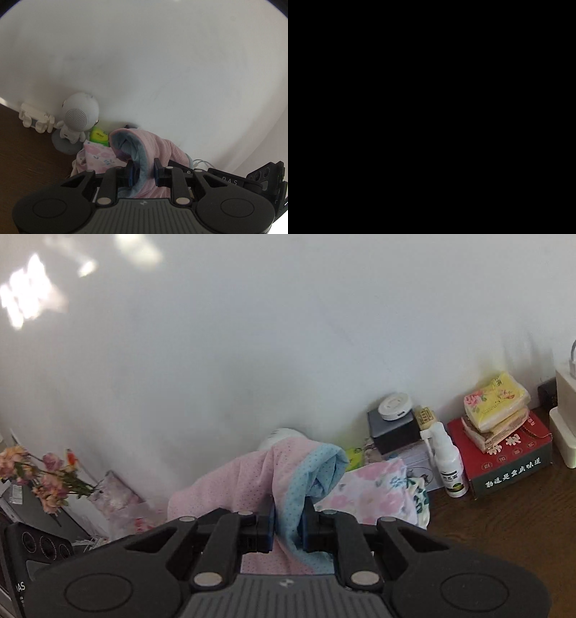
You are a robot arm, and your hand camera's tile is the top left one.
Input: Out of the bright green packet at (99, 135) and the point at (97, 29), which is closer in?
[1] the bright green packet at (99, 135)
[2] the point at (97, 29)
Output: 2
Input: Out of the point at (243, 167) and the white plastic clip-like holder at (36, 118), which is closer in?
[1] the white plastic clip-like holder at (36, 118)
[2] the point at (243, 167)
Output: 1
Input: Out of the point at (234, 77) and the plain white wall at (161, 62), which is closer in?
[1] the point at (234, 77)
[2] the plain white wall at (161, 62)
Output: 2
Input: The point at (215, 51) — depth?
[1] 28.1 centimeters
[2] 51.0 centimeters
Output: 1
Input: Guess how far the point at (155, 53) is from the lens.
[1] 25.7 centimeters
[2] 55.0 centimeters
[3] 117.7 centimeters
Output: 1
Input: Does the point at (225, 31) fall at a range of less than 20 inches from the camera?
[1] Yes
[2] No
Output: 1
